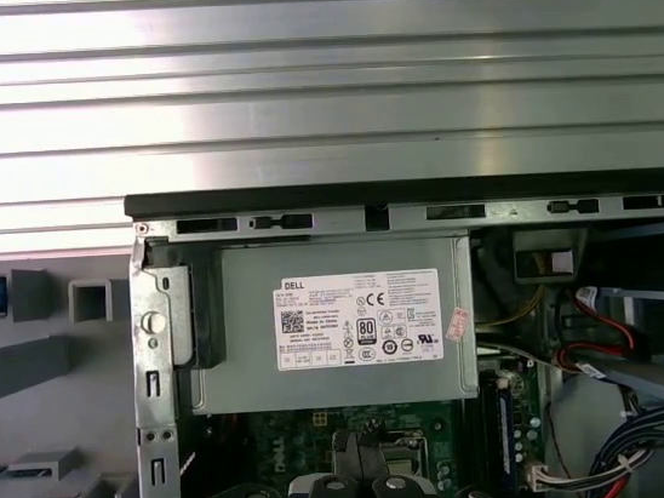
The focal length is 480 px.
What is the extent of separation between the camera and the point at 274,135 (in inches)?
15.18

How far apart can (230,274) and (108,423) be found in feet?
0.742

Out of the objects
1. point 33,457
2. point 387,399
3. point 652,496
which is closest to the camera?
point 387,399

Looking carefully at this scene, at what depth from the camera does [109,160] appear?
1.248 ft

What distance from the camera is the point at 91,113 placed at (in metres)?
0.382

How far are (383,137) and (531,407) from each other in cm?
23.8

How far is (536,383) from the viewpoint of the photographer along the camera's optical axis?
0.360m

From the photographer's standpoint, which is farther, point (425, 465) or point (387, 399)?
point (425, 465)

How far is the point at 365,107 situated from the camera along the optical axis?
1.277 ft

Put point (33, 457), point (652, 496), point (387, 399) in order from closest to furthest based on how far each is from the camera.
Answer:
point (387, 399) → point (33, 457) → point (652, 496)

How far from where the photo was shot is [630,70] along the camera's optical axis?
0.396 metres

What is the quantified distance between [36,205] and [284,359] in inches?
10.95

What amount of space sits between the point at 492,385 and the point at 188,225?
0.252 m

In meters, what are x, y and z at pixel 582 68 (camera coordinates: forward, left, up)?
(0.396, -0.205, 0.148)

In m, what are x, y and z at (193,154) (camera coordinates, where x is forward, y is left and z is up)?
(0.383, 0.111, 0.075)

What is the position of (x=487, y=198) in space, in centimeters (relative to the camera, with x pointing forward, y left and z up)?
(21.6, -7.0, 2.3)

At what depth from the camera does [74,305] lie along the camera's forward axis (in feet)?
1.080

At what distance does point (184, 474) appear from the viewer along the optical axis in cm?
21.4

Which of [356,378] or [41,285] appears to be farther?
[41,285]

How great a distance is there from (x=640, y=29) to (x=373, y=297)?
0.358 m

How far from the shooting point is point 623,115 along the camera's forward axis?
394 millimetres

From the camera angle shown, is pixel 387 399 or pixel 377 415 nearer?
pixel 387 399

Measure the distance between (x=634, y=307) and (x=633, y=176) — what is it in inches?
6.07
